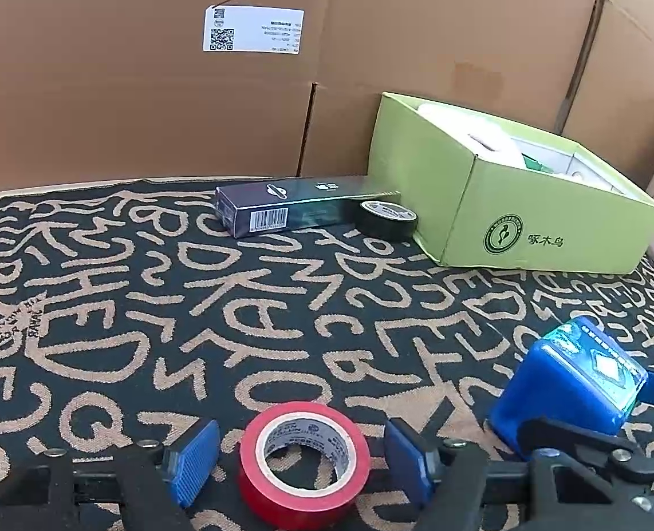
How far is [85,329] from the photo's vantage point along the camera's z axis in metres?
0.185

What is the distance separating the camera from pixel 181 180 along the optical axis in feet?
1.151

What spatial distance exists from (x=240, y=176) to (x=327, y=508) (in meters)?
0.322

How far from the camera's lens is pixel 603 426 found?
0.134 m

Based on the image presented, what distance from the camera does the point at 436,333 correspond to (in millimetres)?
237

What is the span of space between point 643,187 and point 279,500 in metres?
0.762

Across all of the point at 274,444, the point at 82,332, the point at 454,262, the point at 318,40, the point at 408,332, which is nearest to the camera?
the point at 274,444

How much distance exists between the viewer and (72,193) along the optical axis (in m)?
0.300

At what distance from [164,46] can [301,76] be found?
0.391ft

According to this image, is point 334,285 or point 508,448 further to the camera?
point 334,285

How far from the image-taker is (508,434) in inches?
6.74

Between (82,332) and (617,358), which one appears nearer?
(617,358)

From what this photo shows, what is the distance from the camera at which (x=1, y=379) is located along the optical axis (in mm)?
147

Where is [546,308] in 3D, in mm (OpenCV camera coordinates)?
(164, 28, 288)

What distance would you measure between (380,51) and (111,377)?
0.341 metres

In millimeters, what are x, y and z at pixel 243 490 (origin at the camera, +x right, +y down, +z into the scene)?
(-28, 76, 128)

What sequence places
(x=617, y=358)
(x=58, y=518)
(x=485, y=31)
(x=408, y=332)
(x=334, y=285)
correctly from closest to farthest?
1. (x=58, y=518)
2. (x=617, y=358)
3. (x=408, y=332)
4. (x=334, y=285)
5. (x=485, y=31)

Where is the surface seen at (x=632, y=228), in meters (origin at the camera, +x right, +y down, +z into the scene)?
(0.297, -0.047, 0.336)

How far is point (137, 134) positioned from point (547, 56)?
44.4 centimetres

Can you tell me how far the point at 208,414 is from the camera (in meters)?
0.162

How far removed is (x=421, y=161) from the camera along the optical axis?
31.7cm

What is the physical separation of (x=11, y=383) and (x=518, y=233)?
33.4 centimetres

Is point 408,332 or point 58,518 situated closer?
point 58,518
